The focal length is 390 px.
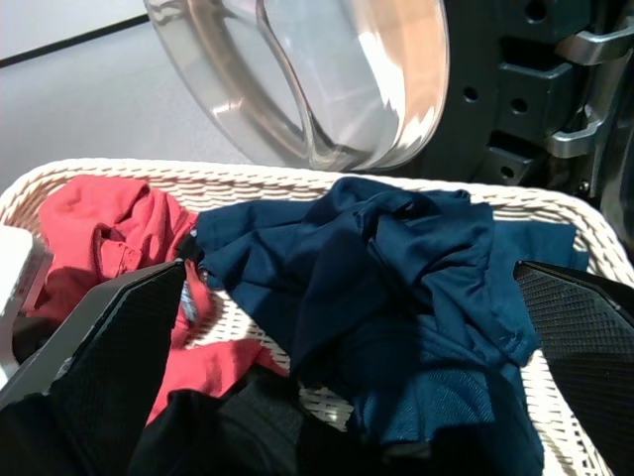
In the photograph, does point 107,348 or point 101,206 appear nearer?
point 107,348

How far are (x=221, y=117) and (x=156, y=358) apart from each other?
35.2 cm

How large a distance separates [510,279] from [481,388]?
70 mm

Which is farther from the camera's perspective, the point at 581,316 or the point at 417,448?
the point at 417,448

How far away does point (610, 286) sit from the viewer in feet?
0.251

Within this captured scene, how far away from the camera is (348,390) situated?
0.230 metres

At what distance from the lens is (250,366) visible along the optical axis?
0.252 meters

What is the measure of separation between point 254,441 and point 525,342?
166 mm

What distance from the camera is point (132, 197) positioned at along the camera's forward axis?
30.0 cm

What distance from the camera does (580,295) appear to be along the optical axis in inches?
3.15

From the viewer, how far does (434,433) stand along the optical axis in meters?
0.202

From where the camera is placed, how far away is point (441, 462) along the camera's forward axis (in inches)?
7.71

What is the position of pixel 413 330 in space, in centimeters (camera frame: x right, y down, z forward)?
(5.9, 5.5, 22.9)

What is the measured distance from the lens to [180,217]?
0.311m

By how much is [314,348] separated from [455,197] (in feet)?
0.471

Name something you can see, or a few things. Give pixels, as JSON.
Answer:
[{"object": "round glass door", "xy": [327, 69]}, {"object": "navy garment", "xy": [396, 259]}]

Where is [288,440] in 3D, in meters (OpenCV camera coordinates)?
(-0.013, 0.102, 0.194)

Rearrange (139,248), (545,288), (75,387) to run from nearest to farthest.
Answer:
(75,387), (545,288), (139,248)
